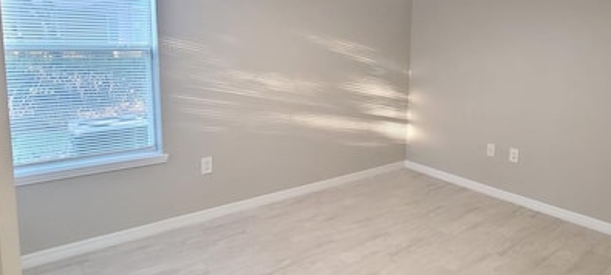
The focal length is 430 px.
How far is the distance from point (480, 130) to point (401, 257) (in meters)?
1.63

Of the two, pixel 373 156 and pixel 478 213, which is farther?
pixel 373 156

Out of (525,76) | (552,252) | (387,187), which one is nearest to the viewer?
(552,252)

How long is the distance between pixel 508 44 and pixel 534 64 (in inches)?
11.2

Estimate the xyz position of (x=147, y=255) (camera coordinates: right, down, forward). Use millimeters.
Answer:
(-957, 721, 2862)

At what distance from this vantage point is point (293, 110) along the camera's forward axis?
3663mm

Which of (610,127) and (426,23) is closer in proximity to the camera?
(610,127)

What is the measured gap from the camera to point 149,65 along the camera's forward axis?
2.96 meters

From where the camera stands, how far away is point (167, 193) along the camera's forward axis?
3199 millimetres

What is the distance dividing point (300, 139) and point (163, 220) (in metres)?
1.23

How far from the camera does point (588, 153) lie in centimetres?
306

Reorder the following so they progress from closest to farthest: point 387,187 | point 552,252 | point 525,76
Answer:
point 552,252 → point 525,76 → point 387,187

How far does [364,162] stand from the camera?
4268 millimetres

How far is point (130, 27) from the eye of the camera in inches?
112

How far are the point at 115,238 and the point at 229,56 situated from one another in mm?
1434

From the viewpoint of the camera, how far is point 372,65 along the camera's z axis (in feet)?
13.4

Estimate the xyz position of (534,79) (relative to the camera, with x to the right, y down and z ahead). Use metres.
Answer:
(1.84, -0.46, 3.30)

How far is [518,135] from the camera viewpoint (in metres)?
3.48

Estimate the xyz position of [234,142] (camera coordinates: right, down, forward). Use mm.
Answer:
(-531, 34, 3414)

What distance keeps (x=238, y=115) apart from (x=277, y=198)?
2.67ft

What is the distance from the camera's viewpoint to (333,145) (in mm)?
3996

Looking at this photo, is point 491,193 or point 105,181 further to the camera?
point 491,193

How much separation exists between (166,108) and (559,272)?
2.69 m
